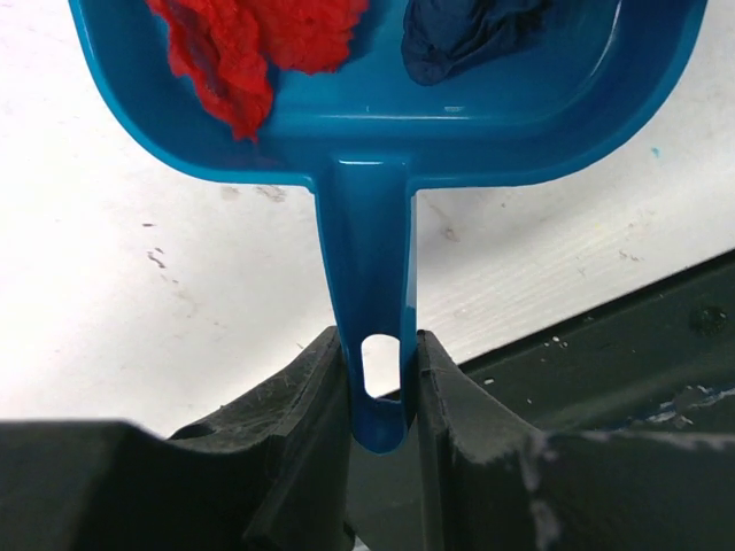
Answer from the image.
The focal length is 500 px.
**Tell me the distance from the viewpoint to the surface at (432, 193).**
The camera is 190 mm from the surface at (432, 193).

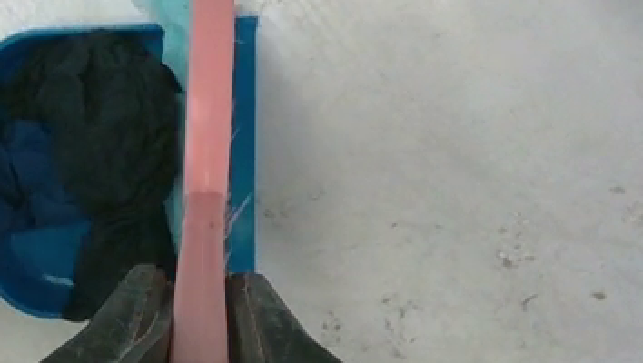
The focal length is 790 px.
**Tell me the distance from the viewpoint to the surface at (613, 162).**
The camera is 337 mm from the surface at (613, 162).

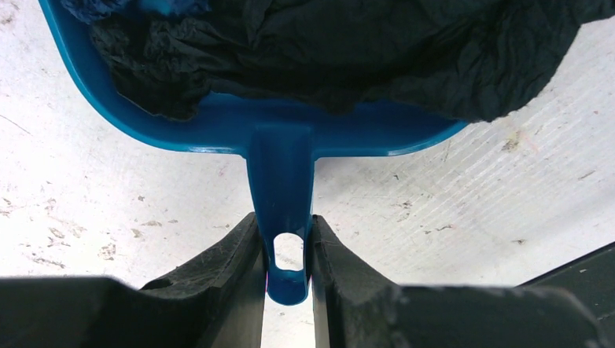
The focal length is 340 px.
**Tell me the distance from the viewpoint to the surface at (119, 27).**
The camera is 87 mm from the surface at (119, 27).

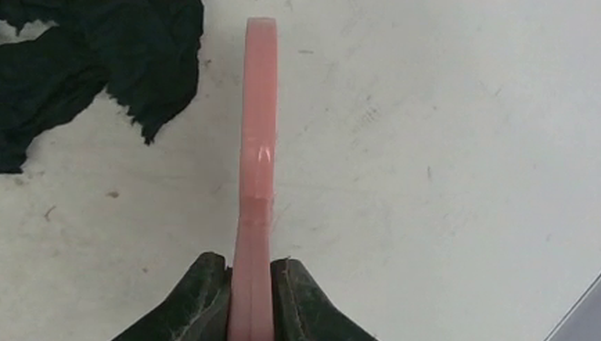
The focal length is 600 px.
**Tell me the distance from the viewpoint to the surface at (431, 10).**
The camera is 322 mm from the surface at (431, 10).

